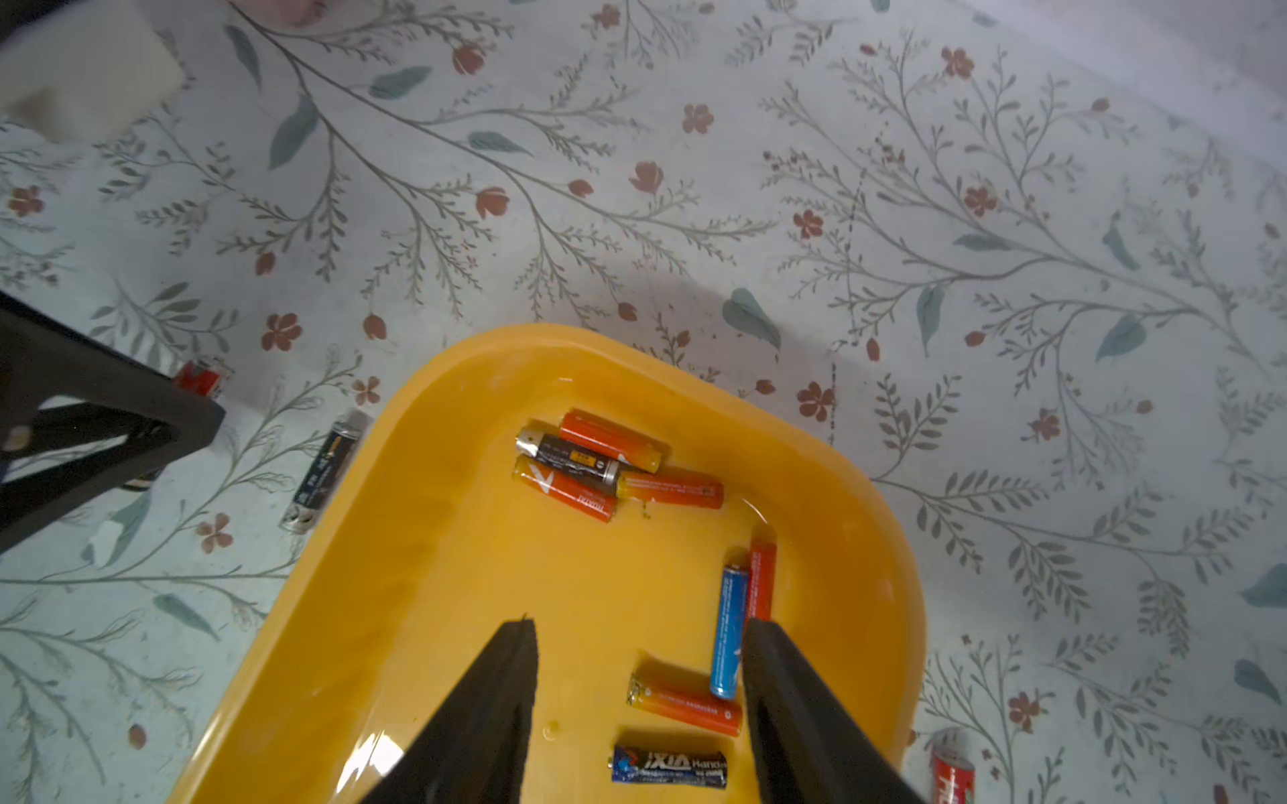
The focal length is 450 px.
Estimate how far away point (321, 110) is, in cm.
21.7
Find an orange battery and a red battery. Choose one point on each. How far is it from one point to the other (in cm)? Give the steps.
Orange battery: pixel (538, 476), depth ≈ 17.9 cm
Red battery: pixel (954, 768), depth ≈ 16.9 cm
Offset in the image plane ≈ 18.8 cm
Depth offset = 17.9 − 16.9 = 1.0 cm
Straight-line distance = √(offset in the image plane² + depth offset²) = √(18.8² + 1.0²) = 18.8 cm
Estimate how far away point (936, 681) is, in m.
0.185
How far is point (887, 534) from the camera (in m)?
0.129
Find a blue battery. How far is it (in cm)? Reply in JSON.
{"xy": [734, 587], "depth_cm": 17.7}
